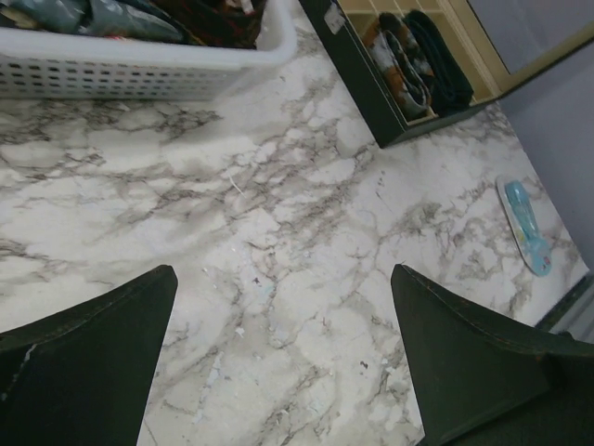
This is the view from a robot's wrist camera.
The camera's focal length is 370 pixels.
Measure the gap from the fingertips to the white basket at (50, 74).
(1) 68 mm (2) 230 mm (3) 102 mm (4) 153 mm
(2) 230 mm
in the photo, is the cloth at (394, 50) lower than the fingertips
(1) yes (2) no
(2) no
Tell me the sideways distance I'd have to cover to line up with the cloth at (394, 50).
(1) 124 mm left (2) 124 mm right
(2) 124 mm right
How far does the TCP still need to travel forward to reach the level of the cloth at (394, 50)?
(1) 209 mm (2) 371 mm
(2) 371 mm
